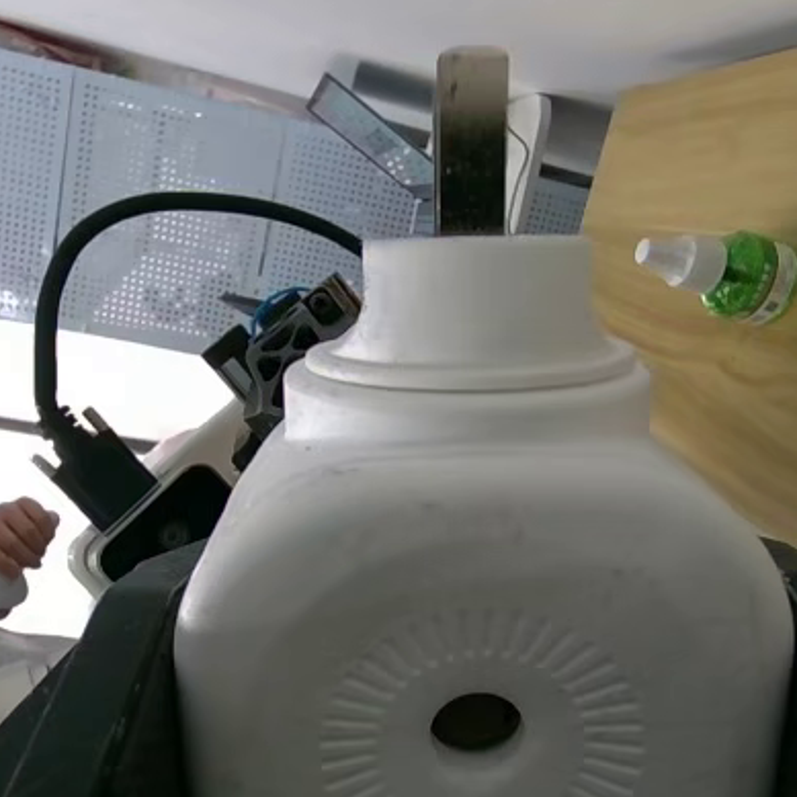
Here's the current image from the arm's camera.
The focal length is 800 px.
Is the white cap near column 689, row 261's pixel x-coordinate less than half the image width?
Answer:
no
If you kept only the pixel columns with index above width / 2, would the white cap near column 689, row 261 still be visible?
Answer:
yes
